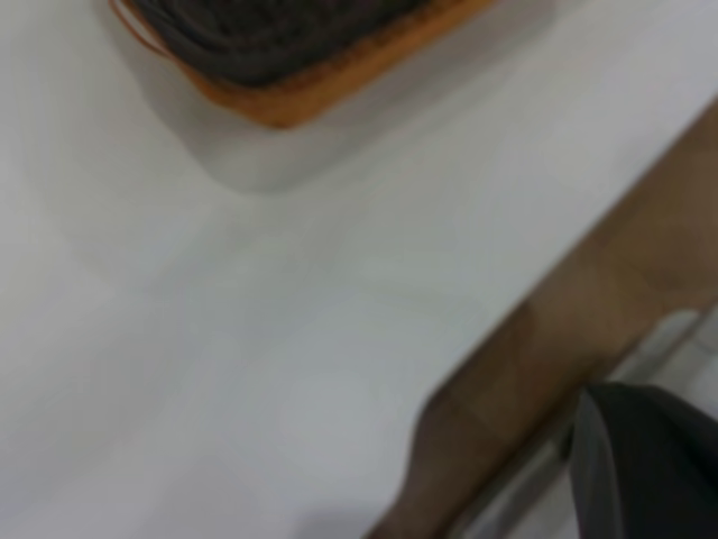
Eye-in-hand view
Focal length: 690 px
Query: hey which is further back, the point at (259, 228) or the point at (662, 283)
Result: the point at (662, 283)
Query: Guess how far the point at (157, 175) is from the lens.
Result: 0.421 m
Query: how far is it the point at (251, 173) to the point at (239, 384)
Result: 0.129 m
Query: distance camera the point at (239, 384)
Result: 0.399 m
